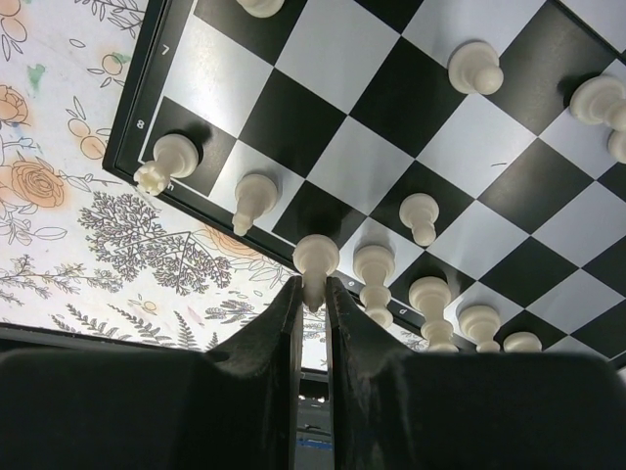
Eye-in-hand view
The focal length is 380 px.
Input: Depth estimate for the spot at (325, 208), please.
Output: 16.6 cm.
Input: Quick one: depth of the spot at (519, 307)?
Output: 18.8 cm.
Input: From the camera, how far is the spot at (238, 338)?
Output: 8.9 cm.
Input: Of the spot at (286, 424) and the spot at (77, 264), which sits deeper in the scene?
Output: The spot at (77, 264).
